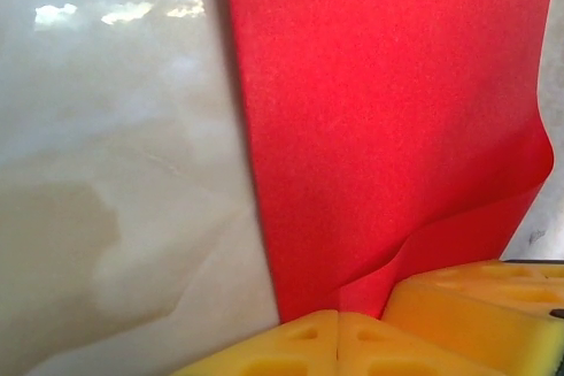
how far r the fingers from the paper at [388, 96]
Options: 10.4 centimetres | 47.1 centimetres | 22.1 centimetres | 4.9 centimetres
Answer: 4.9 centimetres
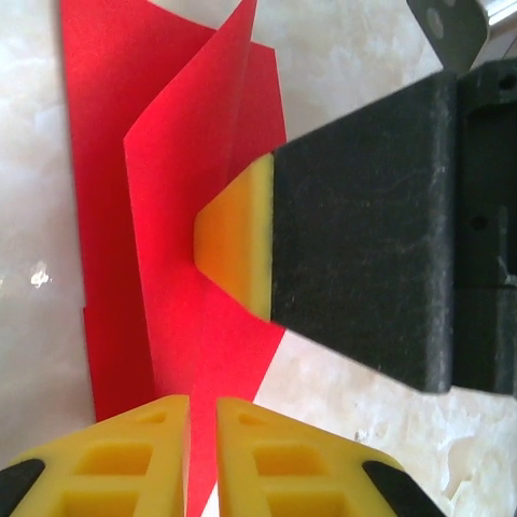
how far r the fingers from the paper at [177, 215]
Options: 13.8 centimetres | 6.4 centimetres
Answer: 6.4 centimetres
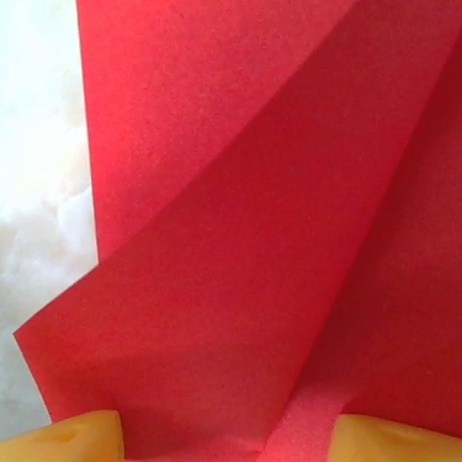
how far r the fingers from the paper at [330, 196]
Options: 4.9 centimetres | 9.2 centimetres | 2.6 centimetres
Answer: 4.9 centimetres
